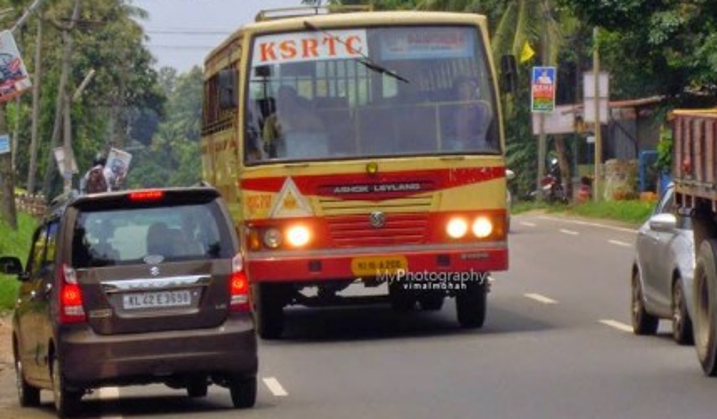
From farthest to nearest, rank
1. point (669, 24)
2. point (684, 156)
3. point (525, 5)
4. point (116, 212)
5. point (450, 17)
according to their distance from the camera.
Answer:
point (525, 5) > point (669, 24) > point (450, 17) > point (684, 156) > point (116, 212)

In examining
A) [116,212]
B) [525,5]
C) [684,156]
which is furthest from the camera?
[525,5]

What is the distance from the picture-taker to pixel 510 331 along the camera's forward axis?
871 inches

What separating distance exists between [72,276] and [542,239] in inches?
1070

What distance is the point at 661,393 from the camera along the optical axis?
50.2 ft

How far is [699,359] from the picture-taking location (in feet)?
56.3

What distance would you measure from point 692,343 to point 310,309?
787 cm

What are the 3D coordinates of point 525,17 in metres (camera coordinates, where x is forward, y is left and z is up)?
(56.51, -4.46, 5.13)

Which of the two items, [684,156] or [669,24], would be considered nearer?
[684,156]

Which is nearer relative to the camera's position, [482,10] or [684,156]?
[684,156]

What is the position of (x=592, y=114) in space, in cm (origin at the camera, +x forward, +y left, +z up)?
(5344, -591, 240)

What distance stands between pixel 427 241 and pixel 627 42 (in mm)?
23358

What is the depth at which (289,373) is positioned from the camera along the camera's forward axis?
18453mm

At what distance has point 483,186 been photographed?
21.2 metres

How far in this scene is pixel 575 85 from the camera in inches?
2815

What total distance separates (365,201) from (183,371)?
6240 mm

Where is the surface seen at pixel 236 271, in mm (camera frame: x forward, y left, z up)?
(15348, 882, -447)

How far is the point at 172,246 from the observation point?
15.4m

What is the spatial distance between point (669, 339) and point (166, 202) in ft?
21.9

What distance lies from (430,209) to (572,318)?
324 centimetres

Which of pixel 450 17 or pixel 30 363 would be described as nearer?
pixel 30 363

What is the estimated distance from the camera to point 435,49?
21455 mm

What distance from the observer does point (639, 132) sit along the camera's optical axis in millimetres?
66874
